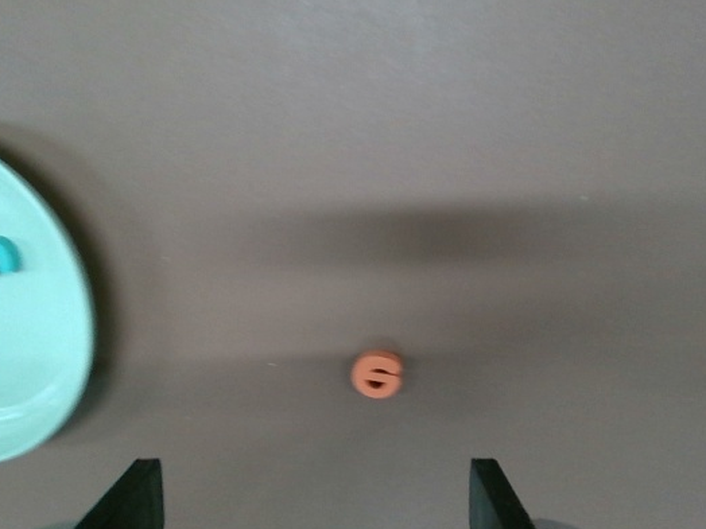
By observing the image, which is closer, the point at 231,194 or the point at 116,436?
the point at 231,194

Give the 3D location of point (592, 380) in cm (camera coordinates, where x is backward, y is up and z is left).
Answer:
(-27.5, -6.1, -12.7)

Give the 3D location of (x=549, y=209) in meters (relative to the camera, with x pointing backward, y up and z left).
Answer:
(-0.254, 0.027, -0.095)

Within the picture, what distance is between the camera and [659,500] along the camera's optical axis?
0.290 m

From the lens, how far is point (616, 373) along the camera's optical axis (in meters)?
0.273

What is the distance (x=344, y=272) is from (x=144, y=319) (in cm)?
11.6

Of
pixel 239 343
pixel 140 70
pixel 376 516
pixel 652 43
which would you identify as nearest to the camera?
pixel 652 43

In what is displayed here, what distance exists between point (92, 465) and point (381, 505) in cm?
18.2

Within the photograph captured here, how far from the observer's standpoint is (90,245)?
0.281 m

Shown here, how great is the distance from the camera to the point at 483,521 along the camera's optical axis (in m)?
0.132

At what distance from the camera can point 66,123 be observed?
265 millimetres

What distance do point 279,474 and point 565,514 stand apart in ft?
0.552

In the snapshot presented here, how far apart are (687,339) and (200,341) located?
25.8 cm

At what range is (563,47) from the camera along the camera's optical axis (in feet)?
0.769

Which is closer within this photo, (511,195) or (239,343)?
(511,195)

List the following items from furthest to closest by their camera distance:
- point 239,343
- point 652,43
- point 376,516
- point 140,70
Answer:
1. point 376,516
2. point 239,343
3. point 140,70
4. point 652,43

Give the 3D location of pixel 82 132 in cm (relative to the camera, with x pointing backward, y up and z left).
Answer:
(-26.5, 6.7, 13.8)

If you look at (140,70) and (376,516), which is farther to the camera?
(376,516)

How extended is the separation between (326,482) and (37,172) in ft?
0.775

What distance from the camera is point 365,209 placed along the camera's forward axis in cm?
26.2

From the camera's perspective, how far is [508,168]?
0.251m

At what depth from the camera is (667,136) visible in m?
0.240

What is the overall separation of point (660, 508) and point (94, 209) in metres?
0.353
